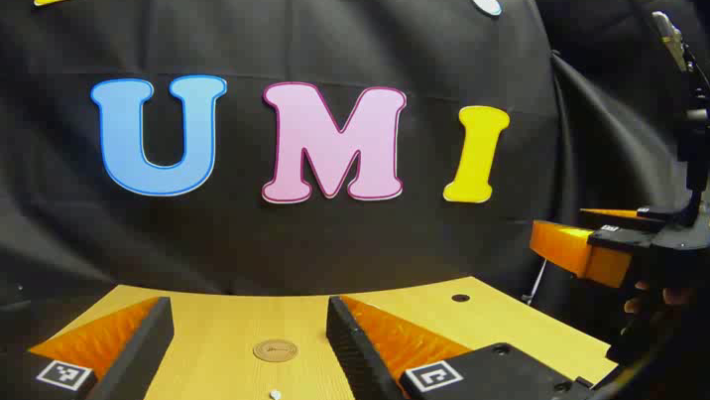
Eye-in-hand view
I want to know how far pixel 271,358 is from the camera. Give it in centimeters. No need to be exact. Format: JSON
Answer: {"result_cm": 55}
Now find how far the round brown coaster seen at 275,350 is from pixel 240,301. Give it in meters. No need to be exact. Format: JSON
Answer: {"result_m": 0.26}
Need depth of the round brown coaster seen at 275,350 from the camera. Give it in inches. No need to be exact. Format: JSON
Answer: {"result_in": 23}
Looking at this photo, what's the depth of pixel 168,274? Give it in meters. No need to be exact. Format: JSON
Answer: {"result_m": 0.72}
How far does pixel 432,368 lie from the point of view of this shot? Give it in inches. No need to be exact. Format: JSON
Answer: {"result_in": 4}
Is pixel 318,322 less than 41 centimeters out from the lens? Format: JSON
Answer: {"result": false}
